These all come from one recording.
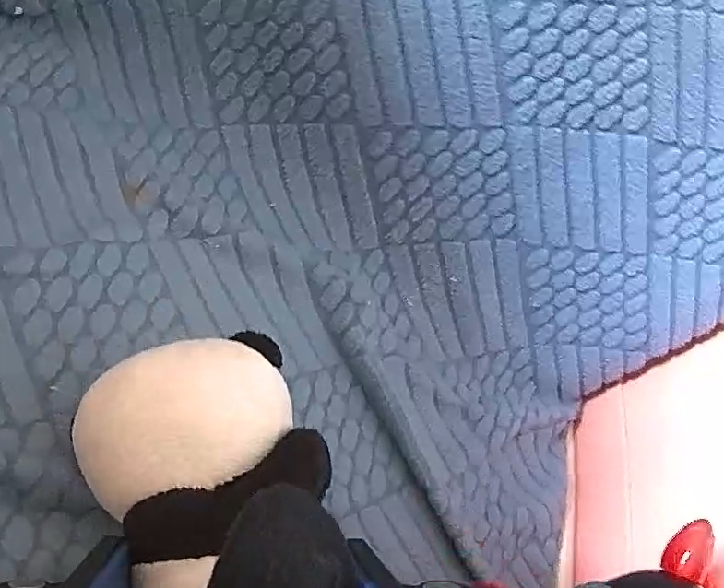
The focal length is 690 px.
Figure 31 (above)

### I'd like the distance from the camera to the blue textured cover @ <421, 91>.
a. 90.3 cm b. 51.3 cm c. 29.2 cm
c

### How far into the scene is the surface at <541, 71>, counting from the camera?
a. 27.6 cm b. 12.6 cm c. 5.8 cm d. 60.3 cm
a

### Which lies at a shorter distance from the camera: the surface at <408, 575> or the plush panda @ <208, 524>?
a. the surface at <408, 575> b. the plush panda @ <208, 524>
b

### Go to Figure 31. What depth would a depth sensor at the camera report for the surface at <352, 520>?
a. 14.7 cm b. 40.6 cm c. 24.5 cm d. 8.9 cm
c

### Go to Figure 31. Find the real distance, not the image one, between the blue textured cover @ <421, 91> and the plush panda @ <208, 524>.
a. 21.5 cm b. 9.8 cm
a

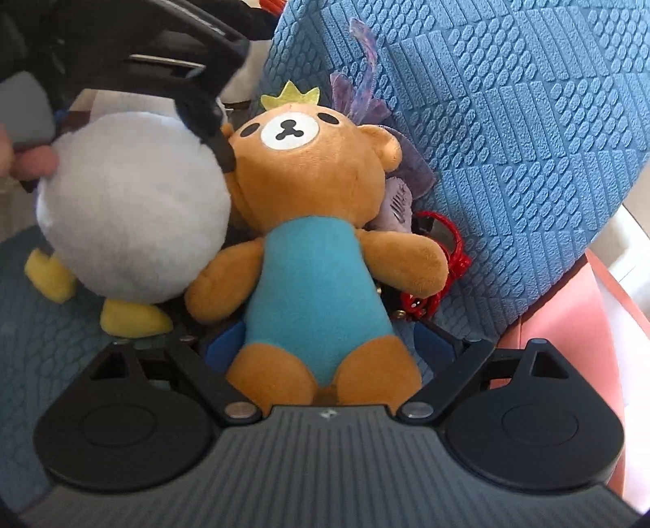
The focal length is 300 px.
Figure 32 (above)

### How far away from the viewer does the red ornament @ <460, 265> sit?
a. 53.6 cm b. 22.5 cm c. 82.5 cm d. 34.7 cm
b

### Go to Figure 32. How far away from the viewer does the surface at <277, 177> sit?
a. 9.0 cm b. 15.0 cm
b

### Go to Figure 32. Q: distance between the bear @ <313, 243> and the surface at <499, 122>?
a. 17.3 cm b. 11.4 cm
a

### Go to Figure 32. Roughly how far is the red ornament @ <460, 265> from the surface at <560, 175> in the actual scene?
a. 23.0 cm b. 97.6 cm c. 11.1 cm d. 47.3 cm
c

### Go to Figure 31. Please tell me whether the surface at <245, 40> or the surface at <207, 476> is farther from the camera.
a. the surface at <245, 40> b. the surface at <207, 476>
a

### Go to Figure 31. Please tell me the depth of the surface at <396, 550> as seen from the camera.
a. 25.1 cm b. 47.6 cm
a

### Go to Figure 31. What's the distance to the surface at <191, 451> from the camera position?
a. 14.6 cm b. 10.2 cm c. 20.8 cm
a

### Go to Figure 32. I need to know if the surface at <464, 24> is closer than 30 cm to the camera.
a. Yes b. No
a

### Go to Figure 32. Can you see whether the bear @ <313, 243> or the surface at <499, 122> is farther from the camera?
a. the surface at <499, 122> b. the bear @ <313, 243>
a

